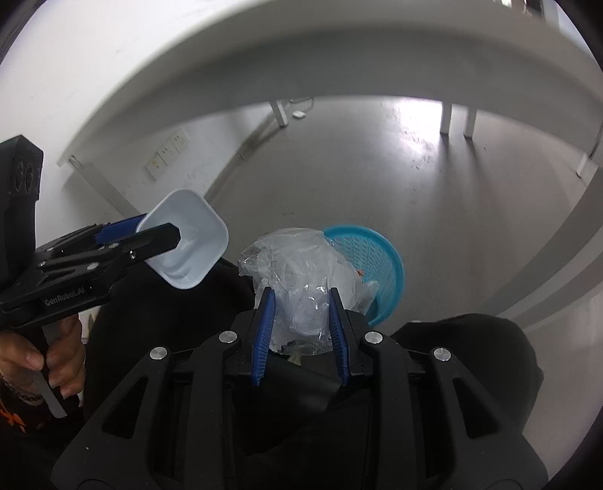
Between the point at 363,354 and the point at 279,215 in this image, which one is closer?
the point at 363,354

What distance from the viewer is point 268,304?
0.11 meters

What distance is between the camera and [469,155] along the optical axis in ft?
2.86

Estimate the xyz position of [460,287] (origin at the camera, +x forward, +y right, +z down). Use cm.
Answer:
(59.2, 49.5, 14.7)

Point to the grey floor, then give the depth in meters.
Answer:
(377, 177), 0.928 meters

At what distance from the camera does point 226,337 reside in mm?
81

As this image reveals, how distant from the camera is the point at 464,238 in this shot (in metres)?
0.67

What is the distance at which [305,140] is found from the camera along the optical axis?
1.21 meters

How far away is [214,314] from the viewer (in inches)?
10.77

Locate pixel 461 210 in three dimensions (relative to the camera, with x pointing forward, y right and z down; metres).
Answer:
(0.736, 0.615, -0.116)

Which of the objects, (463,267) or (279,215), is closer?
(463,267)

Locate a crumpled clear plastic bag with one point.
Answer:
[302, 264]

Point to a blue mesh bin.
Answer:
(371, 260)

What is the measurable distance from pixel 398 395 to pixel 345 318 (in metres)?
0.05

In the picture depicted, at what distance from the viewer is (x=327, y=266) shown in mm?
130

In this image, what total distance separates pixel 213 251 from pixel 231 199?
0.97 metres

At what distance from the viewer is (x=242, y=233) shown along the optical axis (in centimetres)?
93.4

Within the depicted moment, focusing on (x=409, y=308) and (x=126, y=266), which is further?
(x=409, y=308)

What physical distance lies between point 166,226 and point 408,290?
67.4 cm

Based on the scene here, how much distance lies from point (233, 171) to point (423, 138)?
1033 millimetres
